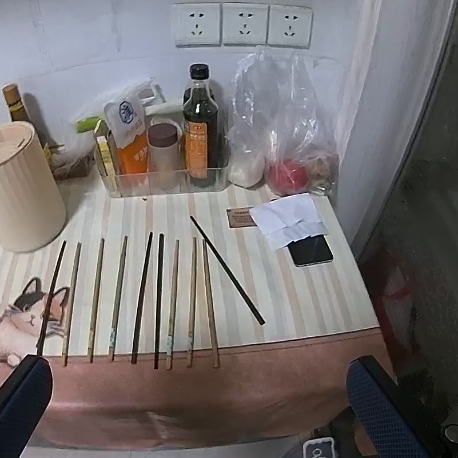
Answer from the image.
<question>After a 90-degree clockwise rotation of the image, is the light wooden chopstick located at (92, 334) positioned below or above the black chopstick located at (222, 262)?</question>
<answer>Above.</answer>
<question>Counting pixel rows from the top of the image, which of the dark sauce bottle located at (200, 110) or the black chopstick located at (222, 262) has the lower row index?</question>
<answer>The dark sauce bottle.</answer>
<question>If the light wooden chopstick located at (92, 334) and the dark sauce bottle located at (200, 110) swapped places, which way would the dark sauce bottle located at (200, 110) have to move across the image, right or left?</question>
<answer>Left.</answer>
<question>Sweeping your gaze up the frame from its lower edge, which would you notice first, the black chopstick located at (222, 262) or the light wooden chopstick located at (92, 334)?</question>
<answer>The light wooden chopstick.</answer>
